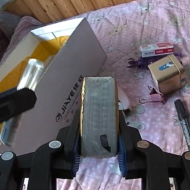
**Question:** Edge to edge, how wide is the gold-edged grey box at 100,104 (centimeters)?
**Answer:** 2.4

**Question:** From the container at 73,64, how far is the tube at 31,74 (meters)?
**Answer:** 0.173

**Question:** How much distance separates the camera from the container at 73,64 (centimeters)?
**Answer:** 30.0

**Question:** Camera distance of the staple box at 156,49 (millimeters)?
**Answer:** 300

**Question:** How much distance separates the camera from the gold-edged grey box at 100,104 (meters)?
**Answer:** 0.098

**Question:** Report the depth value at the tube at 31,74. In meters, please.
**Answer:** 0.128

